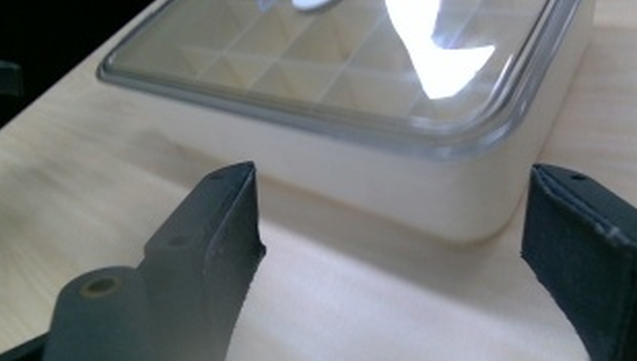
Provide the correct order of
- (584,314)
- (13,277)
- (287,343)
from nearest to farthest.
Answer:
(584,314), (287,343), (13,277)

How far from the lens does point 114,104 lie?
460mm

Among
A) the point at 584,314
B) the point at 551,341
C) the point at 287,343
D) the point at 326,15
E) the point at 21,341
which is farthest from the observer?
the point at 21,341

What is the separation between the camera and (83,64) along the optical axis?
1.842ft

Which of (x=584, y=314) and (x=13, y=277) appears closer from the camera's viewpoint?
(x=584, y=314)

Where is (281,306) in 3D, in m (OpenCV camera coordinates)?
(-0.019, 0.066, 0.240)

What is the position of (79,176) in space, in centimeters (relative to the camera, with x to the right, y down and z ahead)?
(-20.4, -0.4, 39.9)

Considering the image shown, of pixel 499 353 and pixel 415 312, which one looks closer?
pixel 499 353

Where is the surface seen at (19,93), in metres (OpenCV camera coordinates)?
(-0.227, -0.067, 0.355)

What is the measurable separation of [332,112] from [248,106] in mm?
45

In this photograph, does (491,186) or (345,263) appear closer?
(491,186)

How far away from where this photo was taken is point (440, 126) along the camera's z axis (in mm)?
168

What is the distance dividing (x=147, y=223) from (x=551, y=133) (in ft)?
0.88

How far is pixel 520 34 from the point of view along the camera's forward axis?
7.33 inches

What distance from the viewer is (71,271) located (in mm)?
324

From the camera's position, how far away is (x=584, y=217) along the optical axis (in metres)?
0.07

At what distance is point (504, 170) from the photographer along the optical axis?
0.607 feet

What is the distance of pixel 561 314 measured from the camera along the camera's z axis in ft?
0.61

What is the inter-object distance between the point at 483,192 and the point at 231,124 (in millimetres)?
139

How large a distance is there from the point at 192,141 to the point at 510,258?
22.1 centimetres

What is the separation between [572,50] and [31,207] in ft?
1.40

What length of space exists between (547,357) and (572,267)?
12.2 centimetres

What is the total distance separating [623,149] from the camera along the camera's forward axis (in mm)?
219
